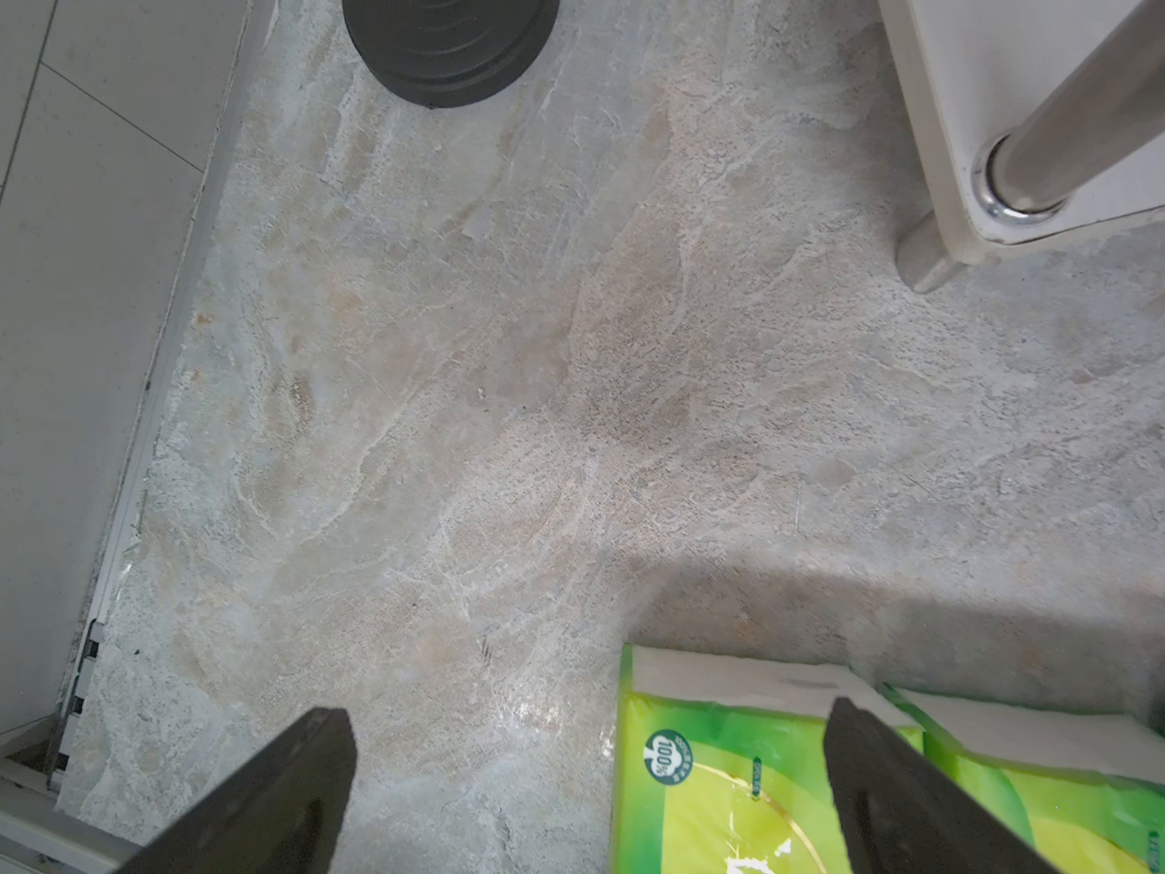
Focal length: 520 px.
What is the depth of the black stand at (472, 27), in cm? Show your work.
Real size ≈ 10.2 cm
Opposite edges: (346, 27), (551, 27)
Apparent size = 551 − 346 = 205 px
Distance = focal length × real size / apparent size = 520 × 10.2 / 205 = 25.9 cm
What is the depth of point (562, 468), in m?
0.24
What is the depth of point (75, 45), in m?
0.25
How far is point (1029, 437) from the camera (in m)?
0.22
